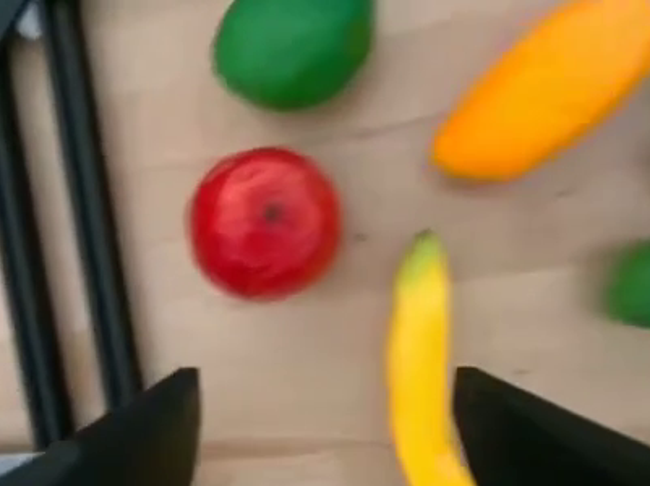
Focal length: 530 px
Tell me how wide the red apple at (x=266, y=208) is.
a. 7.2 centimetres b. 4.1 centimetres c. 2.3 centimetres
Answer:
a. 7.2 centimetres
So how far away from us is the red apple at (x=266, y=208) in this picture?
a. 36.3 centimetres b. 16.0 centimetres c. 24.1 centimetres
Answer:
c. 24.1 centimetres
